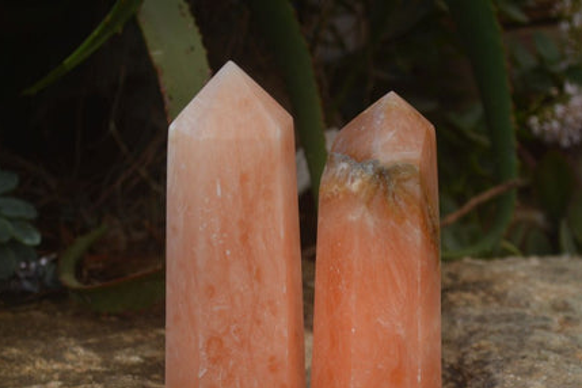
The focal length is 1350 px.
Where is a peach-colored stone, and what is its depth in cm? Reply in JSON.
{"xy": [235, 295], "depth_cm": 43.9}
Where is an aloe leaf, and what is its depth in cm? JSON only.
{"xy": [111, 289], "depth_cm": 54.0}
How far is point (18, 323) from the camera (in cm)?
56.4
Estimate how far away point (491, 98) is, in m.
0.596
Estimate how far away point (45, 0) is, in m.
0.642
